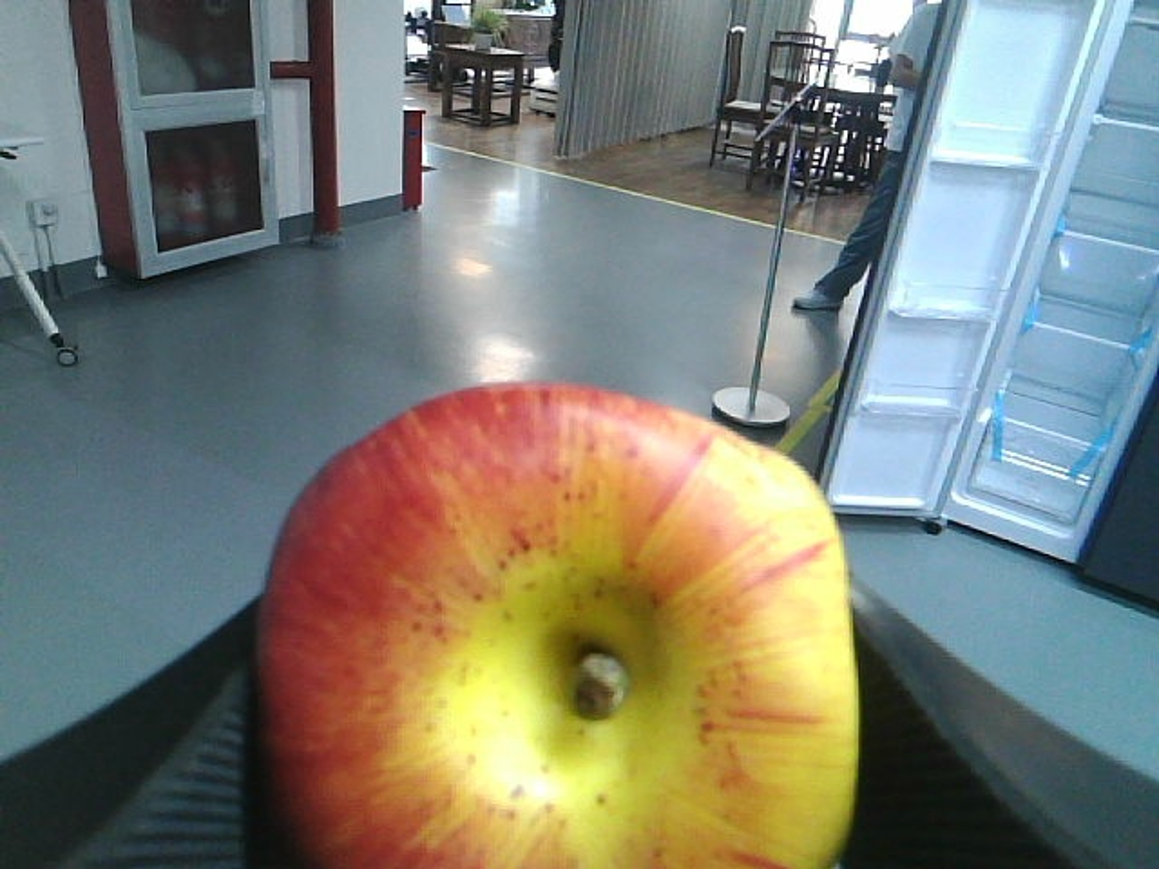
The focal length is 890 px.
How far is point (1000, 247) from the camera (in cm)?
220.9
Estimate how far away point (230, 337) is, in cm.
331.4
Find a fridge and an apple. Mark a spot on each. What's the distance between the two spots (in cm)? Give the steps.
Fridge: pixel (1000, 366), depth ≈ 237.2 cm
Apple: pixel (556, 632), depth ≈ 9.4 cm
Offset across the image ≈ 113.1 cm
Depth offset = 237.2 - 9.4 = 227.8 cm
Straight-line distance = √(offset across the image² + depth offset²) = √(113.1² + 227.8²) = 254.3 cm
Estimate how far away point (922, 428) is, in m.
2.442
